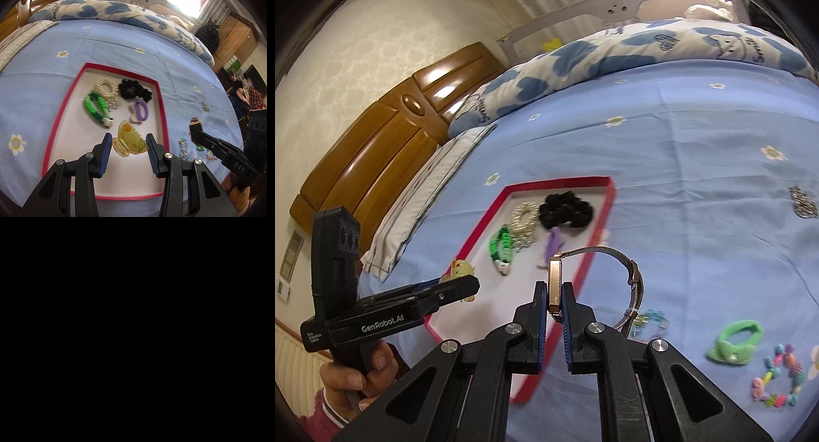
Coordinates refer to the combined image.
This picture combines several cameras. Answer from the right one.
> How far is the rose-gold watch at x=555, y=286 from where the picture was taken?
0.117 meters
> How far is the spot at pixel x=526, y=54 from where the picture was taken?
1.235 meters
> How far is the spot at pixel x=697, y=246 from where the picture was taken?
0.181 meters
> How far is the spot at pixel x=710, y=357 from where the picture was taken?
0.112 meters
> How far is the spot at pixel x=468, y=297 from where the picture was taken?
0.183 meters
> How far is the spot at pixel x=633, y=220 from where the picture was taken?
0.241 meters
